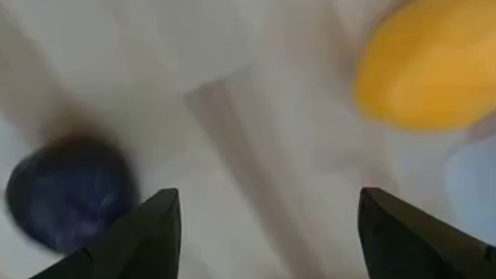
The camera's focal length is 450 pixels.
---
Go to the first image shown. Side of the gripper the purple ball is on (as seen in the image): left
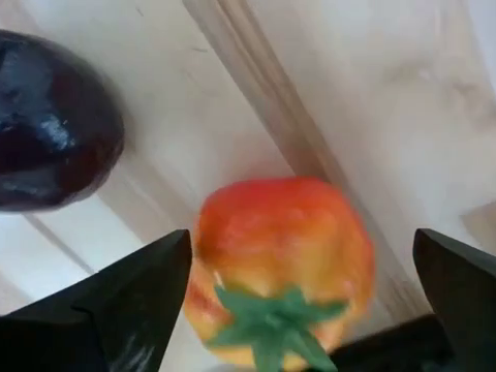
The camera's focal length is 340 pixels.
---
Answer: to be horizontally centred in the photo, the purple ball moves right.
